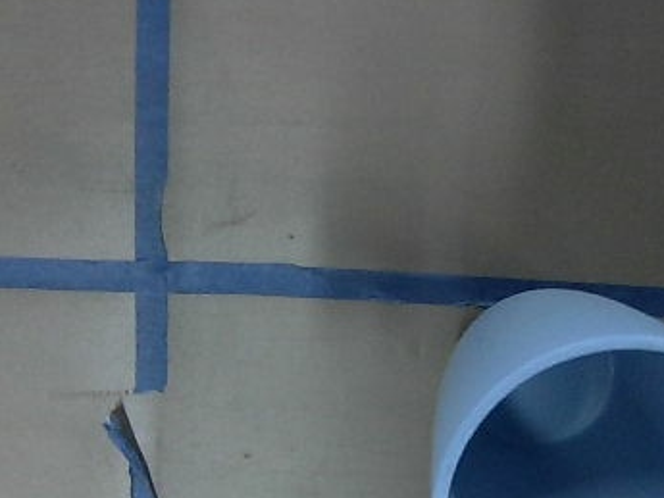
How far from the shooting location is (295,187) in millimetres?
275

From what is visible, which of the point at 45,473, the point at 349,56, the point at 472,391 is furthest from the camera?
the point at 45,473

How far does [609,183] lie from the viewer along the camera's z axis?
26.9 centimetres

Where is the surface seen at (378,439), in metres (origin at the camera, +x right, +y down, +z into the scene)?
(0.015, 0.061, 0.285)

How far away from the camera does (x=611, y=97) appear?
26.6 cm

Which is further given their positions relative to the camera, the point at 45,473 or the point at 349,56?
the point at 45,473

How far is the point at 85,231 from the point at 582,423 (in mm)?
166

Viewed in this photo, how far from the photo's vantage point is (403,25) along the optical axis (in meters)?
0.266

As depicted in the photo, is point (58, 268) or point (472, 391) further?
point (58, 268)

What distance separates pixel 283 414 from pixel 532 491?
8.1cm

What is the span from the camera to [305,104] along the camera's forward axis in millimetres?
271

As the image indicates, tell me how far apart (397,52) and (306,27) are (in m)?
0.028

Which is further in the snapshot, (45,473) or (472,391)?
(45,473)

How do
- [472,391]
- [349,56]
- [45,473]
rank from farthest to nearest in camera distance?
[45,473] → [349,56] → [472,391]

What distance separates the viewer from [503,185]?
27.1cm

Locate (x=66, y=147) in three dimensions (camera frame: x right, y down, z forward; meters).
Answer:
(-0.079, -0.031, 0.277)

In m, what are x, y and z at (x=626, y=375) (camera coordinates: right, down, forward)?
(0.091, 0.039, 0.270)

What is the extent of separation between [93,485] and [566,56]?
0.201 metres

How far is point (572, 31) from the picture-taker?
0.264 metres

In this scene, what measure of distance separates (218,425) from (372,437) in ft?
0.161

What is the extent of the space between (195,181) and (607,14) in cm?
13.4

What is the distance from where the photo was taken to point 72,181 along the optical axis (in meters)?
0.278

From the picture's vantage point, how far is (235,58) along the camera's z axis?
0.270 metres
